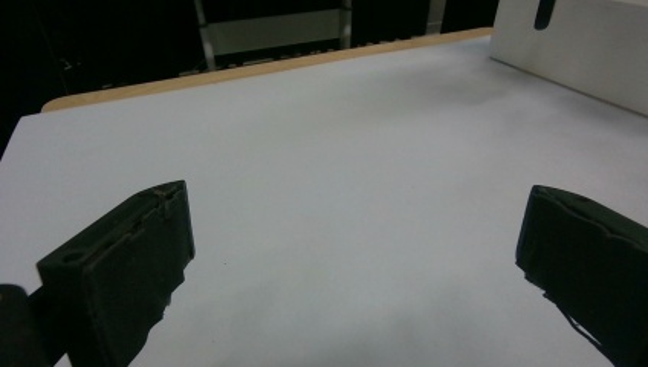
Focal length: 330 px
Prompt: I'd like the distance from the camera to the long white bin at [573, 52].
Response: 37.2 centimeters

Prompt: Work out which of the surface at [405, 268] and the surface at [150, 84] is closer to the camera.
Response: the surface at [405, 268]

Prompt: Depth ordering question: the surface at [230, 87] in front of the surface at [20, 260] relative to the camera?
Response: nope

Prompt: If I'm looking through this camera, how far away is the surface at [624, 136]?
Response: 30.7 centimeters

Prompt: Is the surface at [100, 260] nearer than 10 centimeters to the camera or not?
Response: yep

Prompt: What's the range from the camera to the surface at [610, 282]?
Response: 6.6 centimeters

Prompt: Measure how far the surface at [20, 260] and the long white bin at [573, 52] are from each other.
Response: 53.3 centimeters

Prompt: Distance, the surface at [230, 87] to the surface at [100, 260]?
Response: 37.3 centimeters

